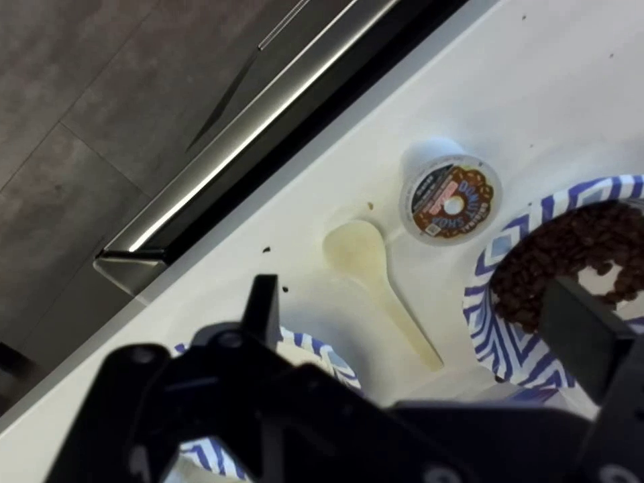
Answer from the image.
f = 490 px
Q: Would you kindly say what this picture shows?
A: It shows a robotic gripper above a white surface with a pale spoon, a coffee pod and blue-and-white patterned bowls, one of which contains coffee beans.
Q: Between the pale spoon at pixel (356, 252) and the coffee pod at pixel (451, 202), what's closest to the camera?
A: coffee pod
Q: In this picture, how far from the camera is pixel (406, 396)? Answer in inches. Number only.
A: 14.7
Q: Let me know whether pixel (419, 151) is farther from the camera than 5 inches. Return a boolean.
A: True
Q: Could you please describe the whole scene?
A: A white surface holds a pale spoon, a single-serve coffee pod and a patterned blue-and-white bowl with coffee beans in it, while another bowl with a similar pattern is partly hidden behind the dark gripper. A few dark bits are scattered on the surface. Beyond its edge are a shiny metal bar, likely part of an appliance, and a grey tiled floor.
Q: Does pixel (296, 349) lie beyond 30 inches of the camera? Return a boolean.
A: False
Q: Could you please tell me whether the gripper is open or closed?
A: It is open.
